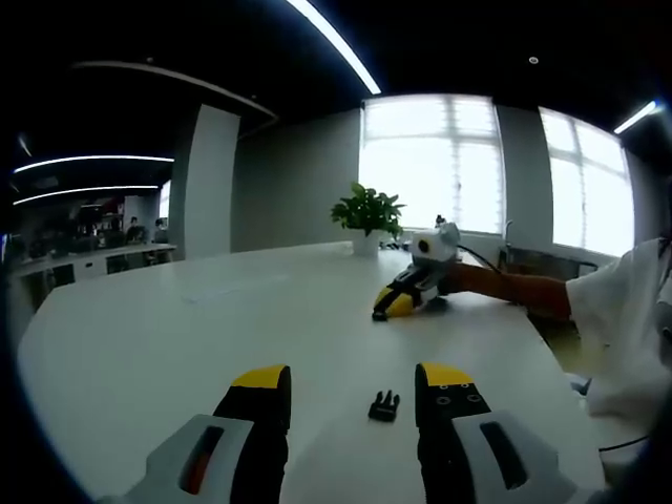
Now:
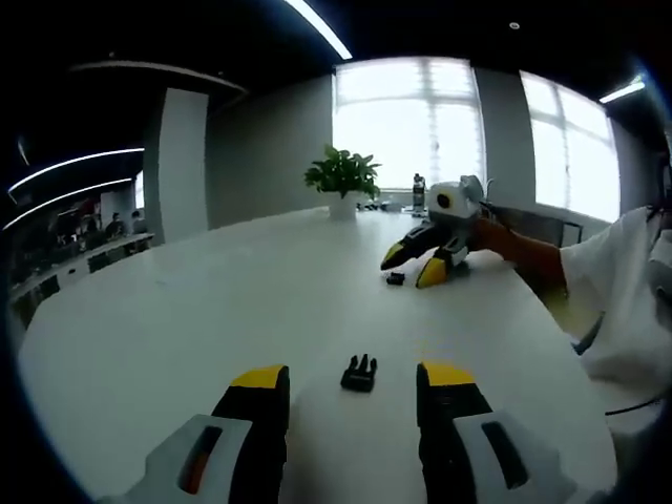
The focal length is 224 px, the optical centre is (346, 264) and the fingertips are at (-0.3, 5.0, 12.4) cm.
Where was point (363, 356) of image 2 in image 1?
[388, 392]
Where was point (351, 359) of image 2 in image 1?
[377, 394]
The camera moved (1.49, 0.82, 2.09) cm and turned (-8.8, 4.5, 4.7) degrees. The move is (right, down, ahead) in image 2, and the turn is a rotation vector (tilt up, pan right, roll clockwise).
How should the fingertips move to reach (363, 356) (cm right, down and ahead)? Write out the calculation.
Same point in image 1: (388, 392)
Lens distortion: too large to triangulate
Depth ≈ 14.7 cm
Right of the camera ≈ 1.2 cm
Down from the camera ≈ 6.5 cm
From the fingertips = (right, down, depth) - fingertips = (1.2, 6.5, 14.7) - (-0.3, 5.0, 12.4) = (1.5, 1.5, 2.3) cm
Between the fingers? no
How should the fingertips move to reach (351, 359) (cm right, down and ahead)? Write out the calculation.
Same point in image 1: (377, 394)
Lens distortion: too large to triangulate
Depth ≈ 14.6 cm
Right of the camera ≈ 0.4 cm
Down from the camera ≈ 6.7 cm
From the fingertips = (right, down, depth) - fingertips = (0.4, 6.7, 14.6) - (-0.3, 5.0, 12.4) = (0.7, 1.7, 2.2) cm
Between the fingers? no
